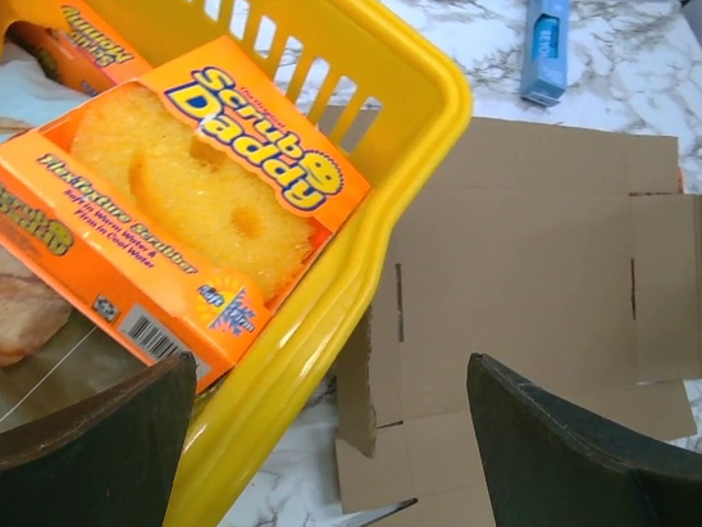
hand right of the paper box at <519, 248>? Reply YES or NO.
NO.

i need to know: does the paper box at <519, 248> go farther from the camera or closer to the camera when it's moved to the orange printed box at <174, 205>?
Closer.

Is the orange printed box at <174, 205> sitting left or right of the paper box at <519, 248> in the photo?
Left.

